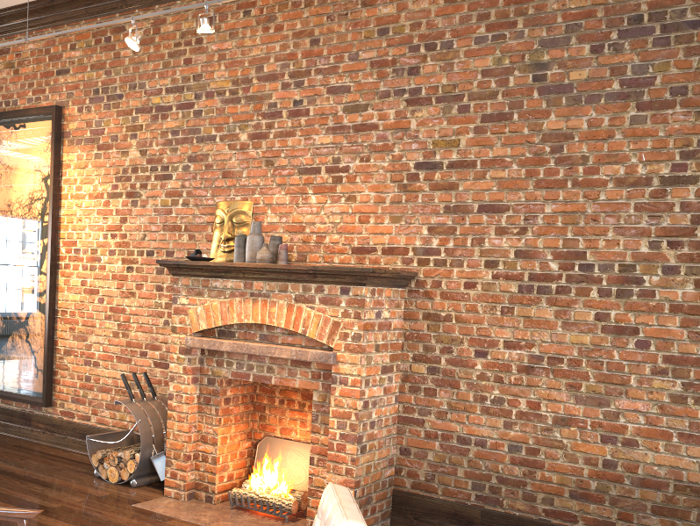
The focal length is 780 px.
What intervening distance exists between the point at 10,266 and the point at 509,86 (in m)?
5.58

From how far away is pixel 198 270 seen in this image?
601 cm

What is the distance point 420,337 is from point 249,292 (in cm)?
131

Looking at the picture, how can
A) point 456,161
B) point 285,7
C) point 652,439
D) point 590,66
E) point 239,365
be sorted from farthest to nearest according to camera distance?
1. point 285,7
2. point 239,365
3. point 456,161
4. point 590,66
5. point 652,439

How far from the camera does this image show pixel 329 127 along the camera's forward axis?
6.13 meters

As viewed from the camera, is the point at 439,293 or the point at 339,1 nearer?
the point at 439,293

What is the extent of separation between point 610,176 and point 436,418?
6.60 feet

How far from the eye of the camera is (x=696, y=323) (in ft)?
15.1

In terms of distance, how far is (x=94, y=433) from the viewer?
293 inches

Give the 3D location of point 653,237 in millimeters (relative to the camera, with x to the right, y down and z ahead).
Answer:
(1850, -153, 4760)

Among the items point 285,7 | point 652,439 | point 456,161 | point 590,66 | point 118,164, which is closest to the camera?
point 652,439

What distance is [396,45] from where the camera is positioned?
5839 millimetres

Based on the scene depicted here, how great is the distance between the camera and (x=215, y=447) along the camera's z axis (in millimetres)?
6010

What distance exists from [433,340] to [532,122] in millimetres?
1625

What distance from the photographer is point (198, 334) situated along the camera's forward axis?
6118 millimetres

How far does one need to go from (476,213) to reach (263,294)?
64.4 inches

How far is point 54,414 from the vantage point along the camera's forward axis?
7.78 m

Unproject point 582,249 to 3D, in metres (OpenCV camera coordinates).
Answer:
(1.49, -0.08, 4.99)

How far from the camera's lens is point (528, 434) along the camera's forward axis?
5.10m

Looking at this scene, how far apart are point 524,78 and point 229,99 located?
260 centimetres

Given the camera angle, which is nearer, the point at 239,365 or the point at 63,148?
the point at 239,365

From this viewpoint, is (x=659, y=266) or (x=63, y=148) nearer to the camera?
(x=659, y=266)

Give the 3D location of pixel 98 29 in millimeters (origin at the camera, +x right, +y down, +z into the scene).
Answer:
(-2396, -2214, 7654)
